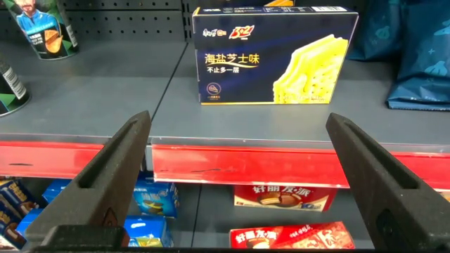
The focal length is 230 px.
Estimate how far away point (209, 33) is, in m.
0.251
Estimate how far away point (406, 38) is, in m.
0.308
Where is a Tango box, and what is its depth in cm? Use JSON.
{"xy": [306, 199], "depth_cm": 60.2}
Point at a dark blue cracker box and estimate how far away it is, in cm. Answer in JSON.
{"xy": [271, 49], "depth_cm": 26.1}
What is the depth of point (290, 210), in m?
0.619
